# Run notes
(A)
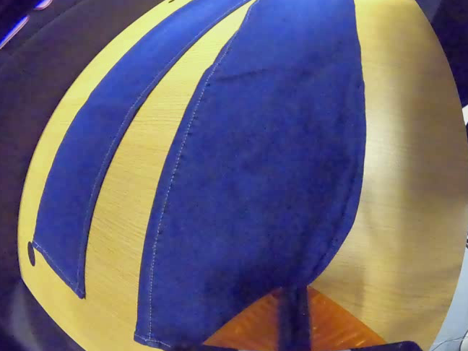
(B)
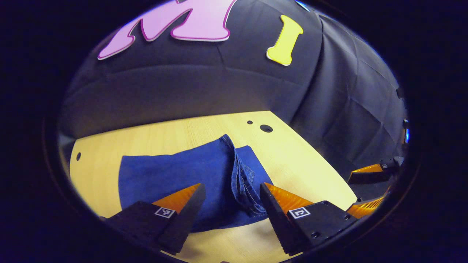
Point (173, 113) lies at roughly 330mm from the camera.
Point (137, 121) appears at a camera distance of 279mm.
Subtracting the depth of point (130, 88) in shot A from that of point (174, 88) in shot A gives -42mm.
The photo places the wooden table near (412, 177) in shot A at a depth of 137mm.
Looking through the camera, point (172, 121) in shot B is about 354mm away.
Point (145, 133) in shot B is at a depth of 288mm.
